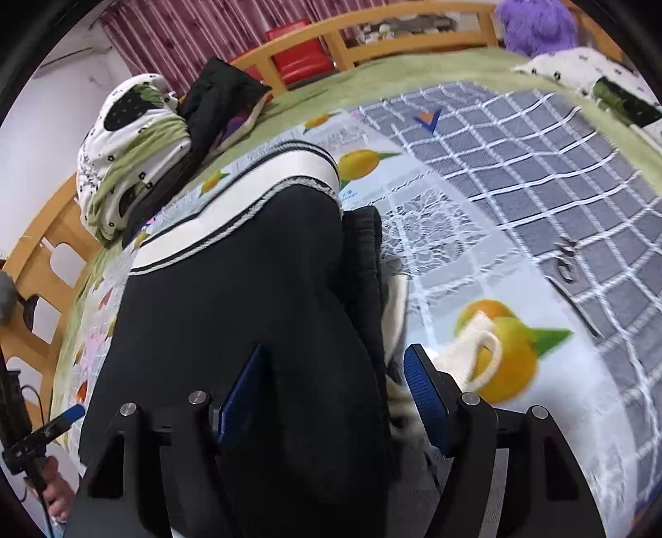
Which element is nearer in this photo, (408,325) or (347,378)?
(347,378)

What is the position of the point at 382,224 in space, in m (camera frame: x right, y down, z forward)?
(0.037, -0.046, 0.200)

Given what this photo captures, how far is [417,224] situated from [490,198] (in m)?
0.068

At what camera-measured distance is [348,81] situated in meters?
0.596

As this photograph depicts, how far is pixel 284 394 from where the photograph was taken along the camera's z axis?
0.101 metres

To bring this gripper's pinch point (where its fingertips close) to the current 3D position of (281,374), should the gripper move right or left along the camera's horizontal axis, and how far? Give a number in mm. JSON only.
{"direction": "left", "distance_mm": 25}

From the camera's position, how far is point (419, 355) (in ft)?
0.321

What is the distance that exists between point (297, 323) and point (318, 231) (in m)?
0.050

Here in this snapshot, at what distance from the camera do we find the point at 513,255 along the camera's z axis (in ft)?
0.450

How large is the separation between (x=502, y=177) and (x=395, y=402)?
205 mm

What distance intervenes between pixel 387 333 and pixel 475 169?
0.176 m

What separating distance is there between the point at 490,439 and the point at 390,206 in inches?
7.51

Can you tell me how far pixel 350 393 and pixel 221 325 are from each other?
0.081 m

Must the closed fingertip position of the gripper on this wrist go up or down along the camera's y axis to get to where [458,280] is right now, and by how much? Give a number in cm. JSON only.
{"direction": "up", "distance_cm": 3.7}

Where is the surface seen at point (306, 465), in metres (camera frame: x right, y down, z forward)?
(-0.012, 0.073, 0.082)

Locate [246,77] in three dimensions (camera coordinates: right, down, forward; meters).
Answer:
(-0.267, -0.611, 0.543)

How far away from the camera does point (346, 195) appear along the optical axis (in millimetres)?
241

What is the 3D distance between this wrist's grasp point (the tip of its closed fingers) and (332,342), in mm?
23

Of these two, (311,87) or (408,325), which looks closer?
(408,325)

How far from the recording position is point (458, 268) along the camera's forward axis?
15.0 cm

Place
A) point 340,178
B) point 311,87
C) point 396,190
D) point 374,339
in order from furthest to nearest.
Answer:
point 311,87, point 340,178, point 396,190, point 374,339

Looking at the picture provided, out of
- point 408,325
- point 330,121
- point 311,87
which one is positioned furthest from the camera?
point 311,87

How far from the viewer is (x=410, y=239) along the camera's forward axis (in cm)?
18.0

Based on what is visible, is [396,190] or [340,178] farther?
[340,178]

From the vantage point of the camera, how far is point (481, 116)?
22.8 cm

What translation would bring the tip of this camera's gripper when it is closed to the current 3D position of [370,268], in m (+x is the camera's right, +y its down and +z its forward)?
(0.018, -0.044, 0.010)

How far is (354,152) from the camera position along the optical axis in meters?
0.286
